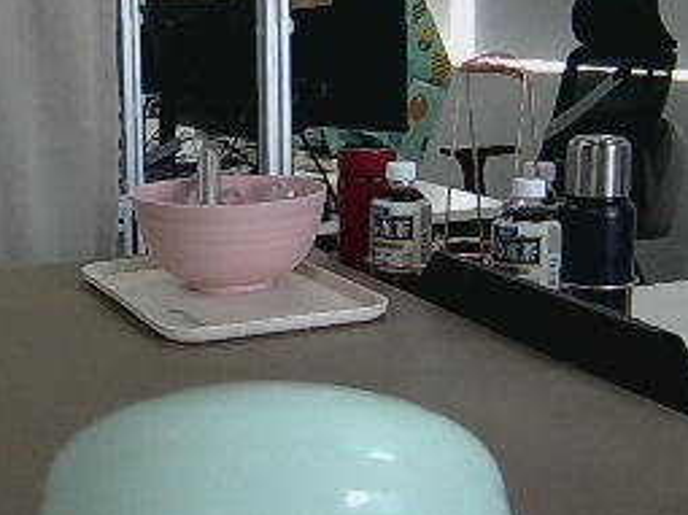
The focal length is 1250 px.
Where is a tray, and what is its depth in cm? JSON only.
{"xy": [308, 300], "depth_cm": 116.6}
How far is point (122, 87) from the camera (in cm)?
201.6
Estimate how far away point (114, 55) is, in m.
2.030
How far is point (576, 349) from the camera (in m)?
0.963
